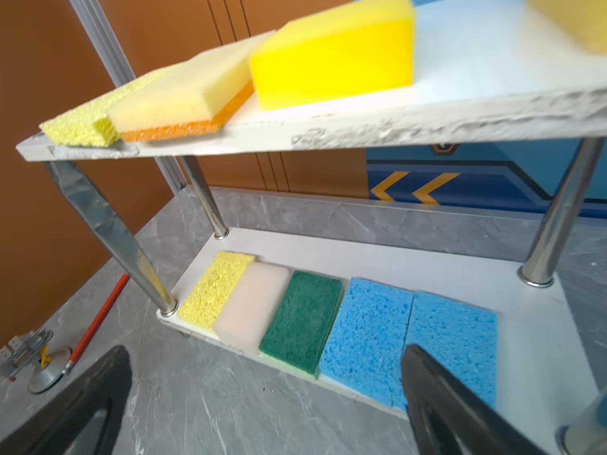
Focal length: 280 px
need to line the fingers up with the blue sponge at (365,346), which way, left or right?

right

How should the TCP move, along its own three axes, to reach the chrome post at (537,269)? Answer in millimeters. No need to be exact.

301mm to the right / 111mm down / 184mm forward

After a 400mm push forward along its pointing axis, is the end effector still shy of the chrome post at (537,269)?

no

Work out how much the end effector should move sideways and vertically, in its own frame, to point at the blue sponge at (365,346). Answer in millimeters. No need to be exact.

111mm to the right / 187mm down

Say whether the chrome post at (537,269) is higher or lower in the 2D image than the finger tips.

higher

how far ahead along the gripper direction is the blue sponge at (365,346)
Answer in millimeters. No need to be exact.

150mm

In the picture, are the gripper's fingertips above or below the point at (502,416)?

above

